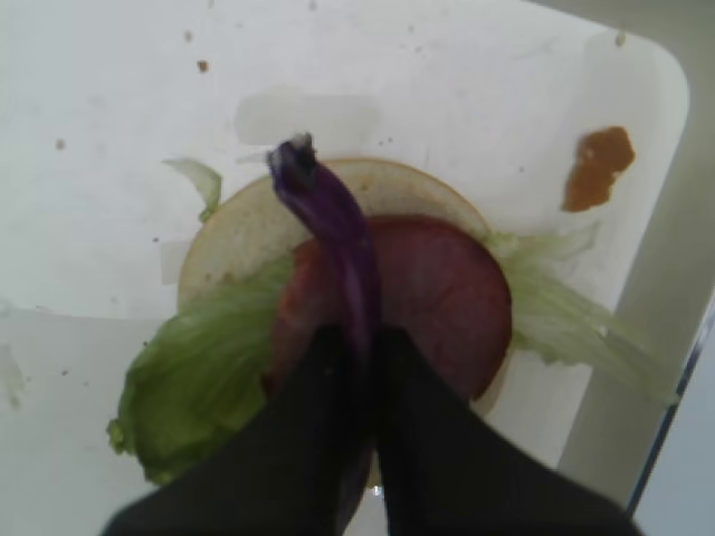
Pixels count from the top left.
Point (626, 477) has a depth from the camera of 15.3 centimetres.
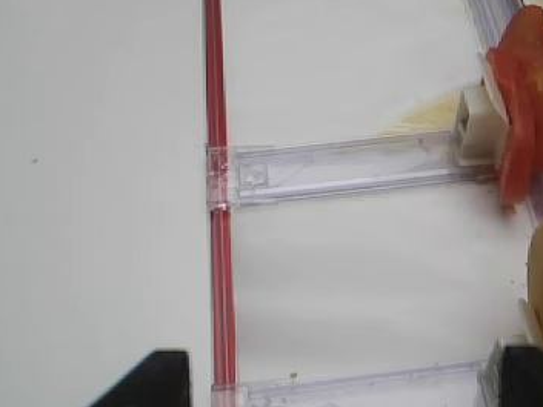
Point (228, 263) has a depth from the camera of 37.7 centimetres.
